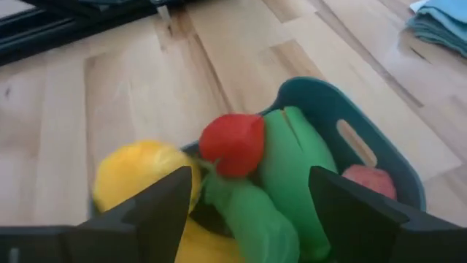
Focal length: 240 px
[request] Is the light blue cloth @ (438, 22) found on the right side of the jaws from the camera's view? True or false?
[reply] true
[request] Does the red strawberry @ (232, 135) lie on the left-hand or right-hand side of the gripper?
[reply] left
[request] How far must you still advance to be level with the red strawberry @ (232, 135)?
[reply] 2.8 centimetres
[request] How far does the arm still need to advance before the fingertips are even with the light blue cloth?
[reply] 14.5 centimetres
[request] My camera shows the light blue cloth; should I move up or down in this frame to point straight at it?
[reply] up
